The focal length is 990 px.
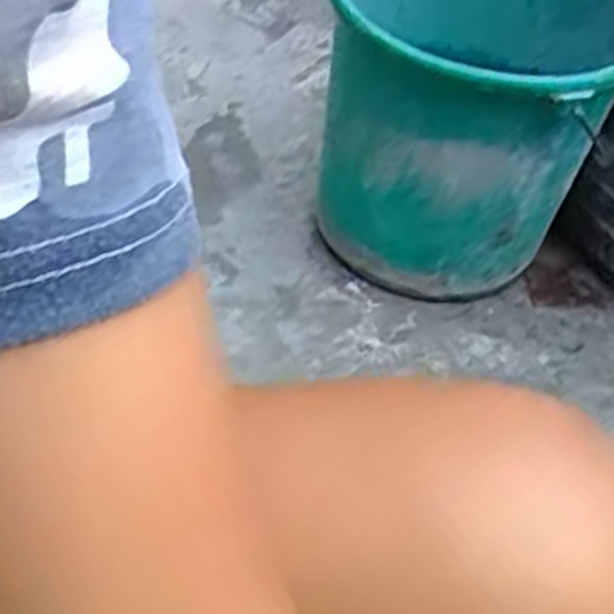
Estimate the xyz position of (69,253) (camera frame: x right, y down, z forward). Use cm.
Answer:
(-4.2, -0.9, 17.3)

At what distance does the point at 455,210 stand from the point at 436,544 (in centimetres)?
66.7

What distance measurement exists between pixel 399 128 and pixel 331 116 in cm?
7.4

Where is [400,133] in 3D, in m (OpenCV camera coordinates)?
(0.075, -0.140, 0.826)

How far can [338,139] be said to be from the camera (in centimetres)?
86.7

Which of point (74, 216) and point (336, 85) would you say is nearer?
point (74, 216)

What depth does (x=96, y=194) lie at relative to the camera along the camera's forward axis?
17.6 cm

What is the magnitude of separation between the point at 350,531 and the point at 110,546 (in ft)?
0.253

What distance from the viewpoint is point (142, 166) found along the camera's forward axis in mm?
186

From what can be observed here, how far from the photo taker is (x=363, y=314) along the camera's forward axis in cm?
93.9

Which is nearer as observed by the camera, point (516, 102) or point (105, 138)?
point (105, 138)

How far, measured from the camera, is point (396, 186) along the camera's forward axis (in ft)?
2.913

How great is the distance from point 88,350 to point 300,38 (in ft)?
3.742

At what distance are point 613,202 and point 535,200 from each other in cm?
10.3

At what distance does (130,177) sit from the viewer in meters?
0.183

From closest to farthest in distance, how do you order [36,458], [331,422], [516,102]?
[36,458]
[331,422]
[516,102]

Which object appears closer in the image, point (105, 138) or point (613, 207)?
point (105, 138)

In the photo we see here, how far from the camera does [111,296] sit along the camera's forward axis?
6.92 inches

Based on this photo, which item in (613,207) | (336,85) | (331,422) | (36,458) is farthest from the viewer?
(613,207)

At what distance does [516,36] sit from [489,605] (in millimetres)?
812

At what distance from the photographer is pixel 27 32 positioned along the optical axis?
0.537 feet

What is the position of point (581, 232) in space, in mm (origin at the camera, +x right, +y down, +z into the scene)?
(277, -74, 1036)

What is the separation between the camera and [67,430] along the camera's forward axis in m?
0.174
